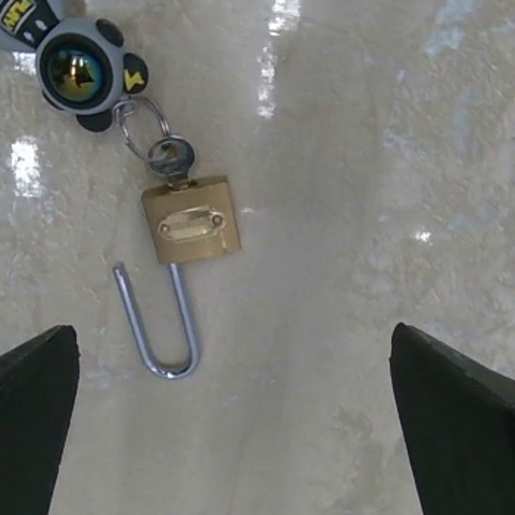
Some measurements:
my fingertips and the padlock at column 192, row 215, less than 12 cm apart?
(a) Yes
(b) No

a

